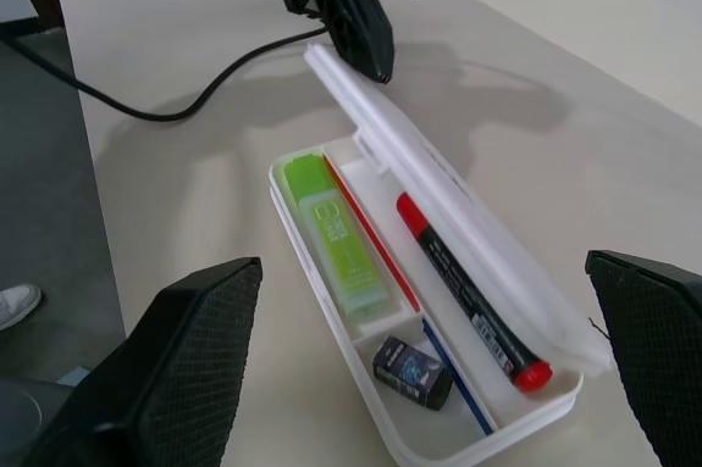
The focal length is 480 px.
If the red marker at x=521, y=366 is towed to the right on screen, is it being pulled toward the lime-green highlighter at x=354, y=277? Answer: no
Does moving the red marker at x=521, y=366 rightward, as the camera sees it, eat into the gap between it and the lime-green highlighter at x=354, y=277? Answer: no
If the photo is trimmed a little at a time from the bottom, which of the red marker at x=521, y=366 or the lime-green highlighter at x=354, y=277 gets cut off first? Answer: the red marker
